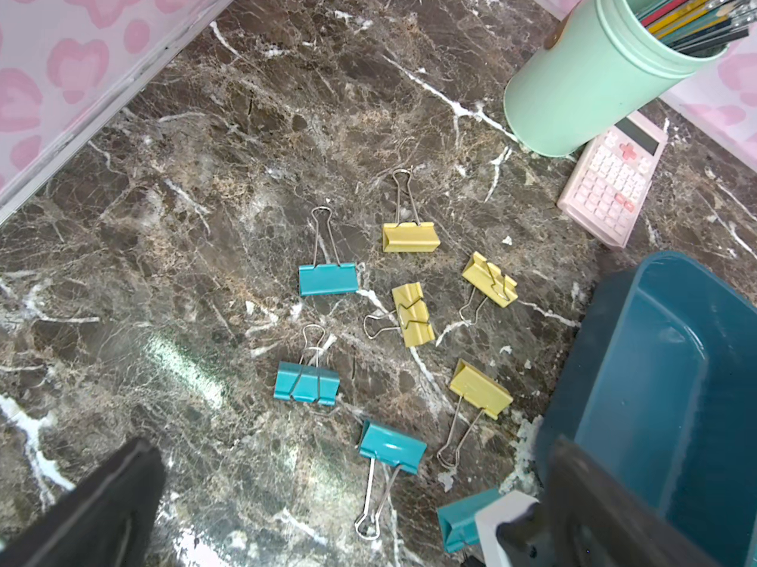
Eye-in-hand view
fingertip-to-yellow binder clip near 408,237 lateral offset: right by 55 millimeters
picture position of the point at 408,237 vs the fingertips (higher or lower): higher
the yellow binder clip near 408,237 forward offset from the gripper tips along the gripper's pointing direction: 268 millimeters
